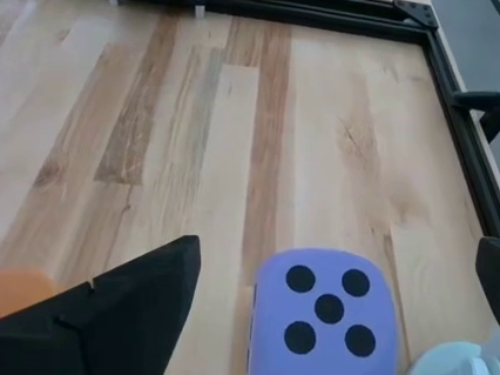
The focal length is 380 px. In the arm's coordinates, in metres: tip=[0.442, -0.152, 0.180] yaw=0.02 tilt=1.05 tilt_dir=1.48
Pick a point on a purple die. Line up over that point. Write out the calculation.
Purple die: at (323, 337)
Going straight down, the gripper lands at: (283, 356)
Error right in the picture ≈ 0.021 m
Error up in the picture ≈ 0.011 m
Picture right, in the arm's axes = (cos(yaw), sin(yaw)) = (cos(0.02), sin(0.02)) = (1.000, 0.020)
Picture up, in the arm's axes = (-sin(yaw), cos(yaw)) = (-0.020, 1.000)
Move = error right × picture right + error up × picture up = 0.021 × (1.000, 0.020) + 0.011 × (-0.020, 1.000) = (0.021, 0.011) m
Goal = tip + move = (0.442, -0.152) + (0.021, 0.011) = (0.463, -0.141) m
Length of the move = √(0.021² + 0.011²) = 0.024 m
Lined up already (within 0.02 m)? 0.024 ≥ 0.02, so no
